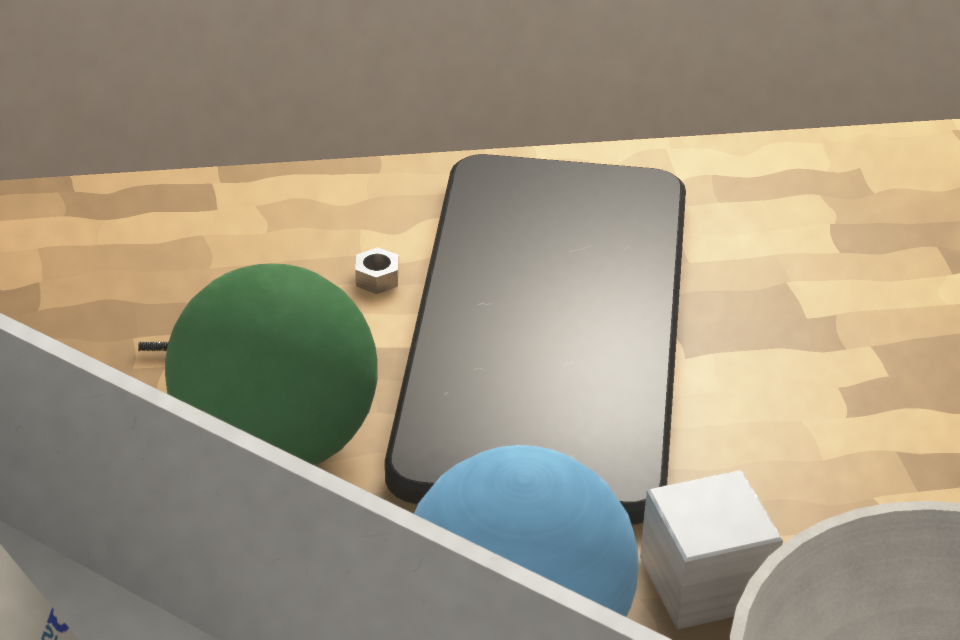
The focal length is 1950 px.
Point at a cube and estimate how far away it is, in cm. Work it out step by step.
Position in the image: (705, 545)
Opposite edges: (696, 480), (727, 617)
Size in the image = sqrt((727 - 696)**2 + (617 - 480)**2) = 140 px
Actual size ~ 3.5 cm
Depth = focal length * actual size / size in the image = 1950 * 3.5 / 140 = 48.8 cm
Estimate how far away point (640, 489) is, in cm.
51.9
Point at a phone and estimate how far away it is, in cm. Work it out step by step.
Position in the image: (546, 323)
Opposite edges: (415, 324), (675, 349)
Size in the image = sqrt((675 - 415)**2 + (349 - 324)**2) = 261 px
Actual size ~ 7.6 cm
Depth = focal length * actual size / size in the image = 1950 * 7.6 / 261 = 56.8 cm
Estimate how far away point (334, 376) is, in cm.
50.2
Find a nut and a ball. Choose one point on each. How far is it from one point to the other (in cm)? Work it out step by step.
Nut: at (376, 270), depth ~ 60.3 cm
Ball: at (276, 358), depth ~ 49.5 cm
Difference in the image plane ~ 3.2 cm
Depth difference = 60.3 - 49.5 = 10.8 cm
Straight-line distance = sqrt(difference in the image plane**2 + depth difference**2) = sqrt(3.2**2 + 10.8**2) = 11.3 cm
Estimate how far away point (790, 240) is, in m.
0.62
